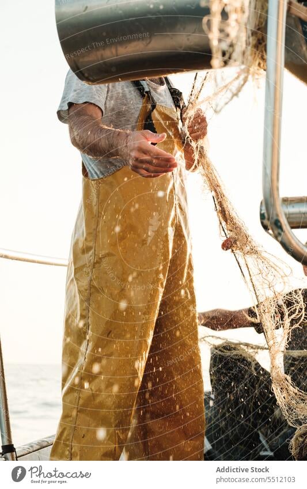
What's the fisherman @ 131,278's width?
A) 1.8m
B) 0.4m
C) 0.9m
Answer: B)
